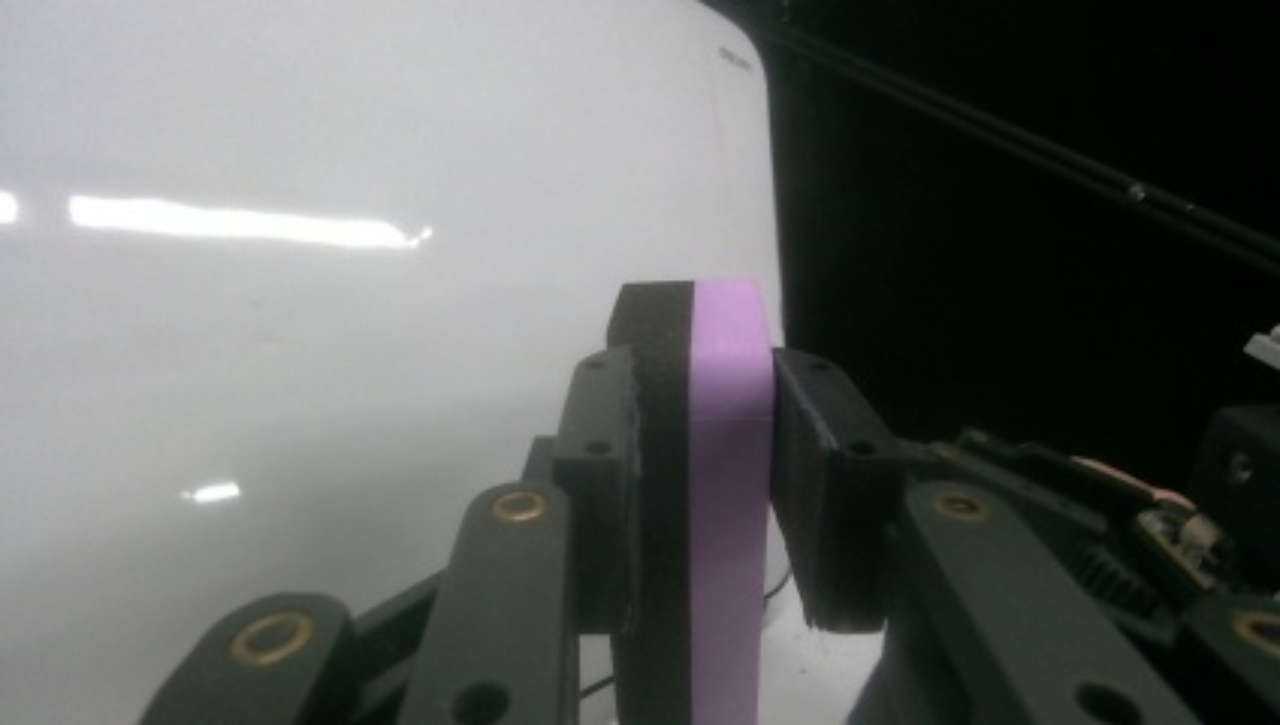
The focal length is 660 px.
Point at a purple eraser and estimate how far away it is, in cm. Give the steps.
Location: (732, 348)
Edges: (689, 502), (765, 502)
Size in pixels = 765 - 689 = 76 px
Actual size ~ 1.1 cm
Depth = focal length * actual size / size in pixels = 660 * 1.1 / 76 = 9.6 cm
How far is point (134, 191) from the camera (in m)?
0.15
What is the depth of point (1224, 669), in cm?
5.2
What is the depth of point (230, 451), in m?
0.16
